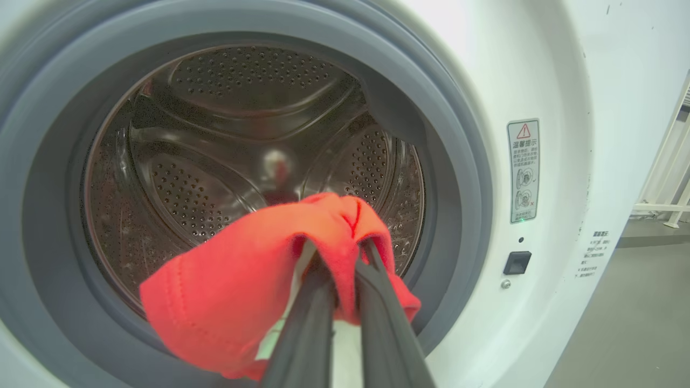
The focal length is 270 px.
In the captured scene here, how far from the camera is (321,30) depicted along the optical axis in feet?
0.42

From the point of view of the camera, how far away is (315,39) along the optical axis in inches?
5.17

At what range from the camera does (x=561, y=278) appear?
220 mm

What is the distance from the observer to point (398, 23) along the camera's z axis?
0.451 ft

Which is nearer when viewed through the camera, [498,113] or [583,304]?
[498,113]

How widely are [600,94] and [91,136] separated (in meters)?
0.34

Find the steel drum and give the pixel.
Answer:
(226, 140)

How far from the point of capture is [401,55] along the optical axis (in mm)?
143

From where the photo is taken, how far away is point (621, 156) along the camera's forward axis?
19.0 centimetres

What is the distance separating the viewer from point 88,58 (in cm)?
11.8

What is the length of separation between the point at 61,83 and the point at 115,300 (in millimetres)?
187

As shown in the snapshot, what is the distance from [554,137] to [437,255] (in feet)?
0.42

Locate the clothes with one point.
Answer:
(236, 301)

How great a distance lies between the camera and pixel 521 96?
0.557 ft

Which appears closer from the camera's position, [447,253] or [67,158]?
[67,158]

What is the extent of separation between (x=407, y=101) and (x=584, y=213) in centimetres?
17.0

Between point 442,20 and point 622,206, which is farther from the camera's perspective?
point 622,206

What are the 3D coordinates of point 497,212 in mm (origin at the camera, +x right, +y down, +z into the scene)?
(119, 19, 202)

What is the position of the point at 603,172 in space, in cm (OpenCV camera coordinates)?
(19.6, -1.2, 19.1)
